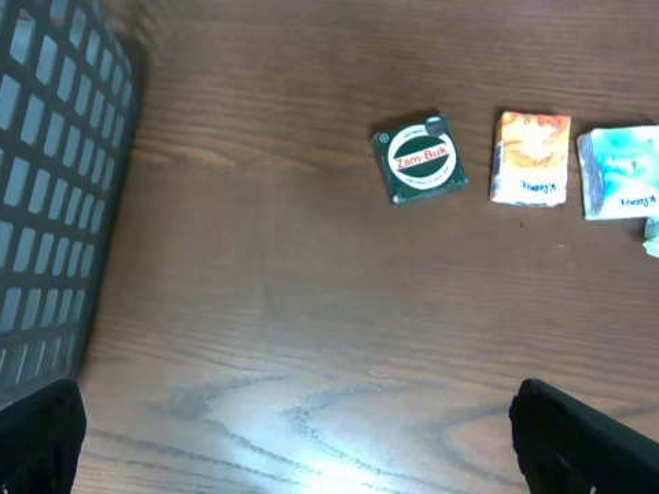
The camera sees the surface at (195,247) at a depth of 39.2 cm.
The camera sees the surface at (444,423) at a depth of 37.7 cm.
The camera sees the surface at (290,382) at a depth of 37.9 cm.
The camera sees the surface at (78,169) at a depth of 29.5 cm.
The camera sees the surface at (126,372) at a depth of 37.7 cm.
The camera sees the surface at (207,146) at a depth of 40.4 cm.
